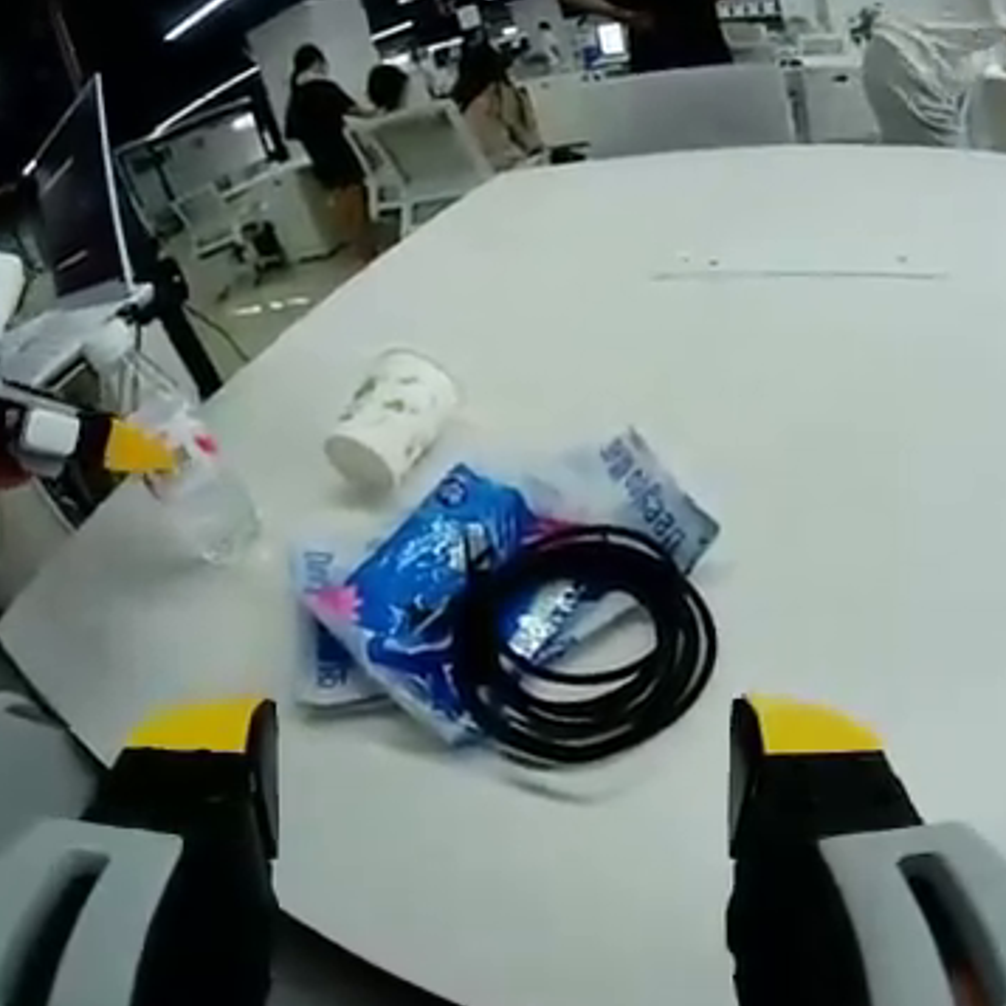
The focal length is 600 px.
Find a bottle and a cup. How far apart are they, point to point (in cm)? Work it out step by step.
Bottle: pixel (212, 514), depth ≈ 34.5 cm
Cup: pixel (407, 398), depth ≈ 38.3 cm
Gap in the image plane ≈ 14.2 cm
Depth gap = 38.3 - 34.5 = 3.8 cm
Total distance = √(gap in the image plane² + depth gap²) = √(14.2² + 3.8²) = 14.7 cm
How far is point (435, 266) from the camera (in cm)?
77.2
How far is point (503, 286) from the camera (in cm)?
63.8
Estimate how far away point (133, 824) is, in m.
0.059
